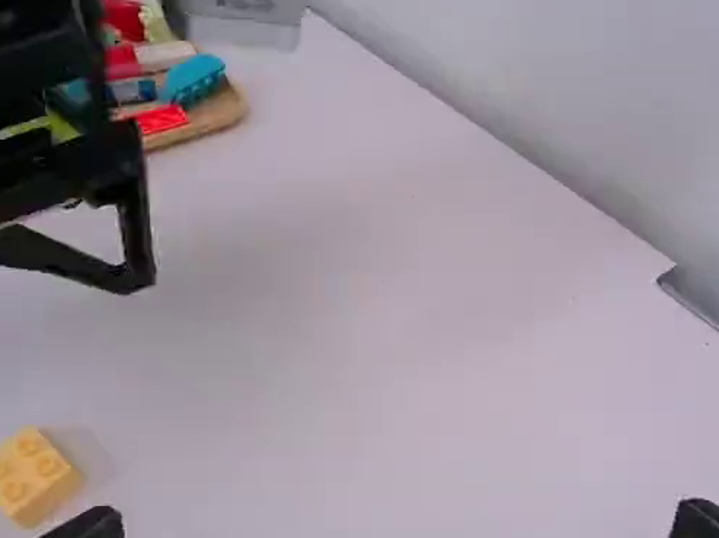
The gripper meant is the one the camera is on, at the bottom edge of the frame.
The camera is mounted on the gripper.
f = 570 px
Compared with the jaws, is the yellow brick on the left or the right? left
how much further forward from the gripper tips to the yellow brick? 137 millimeters
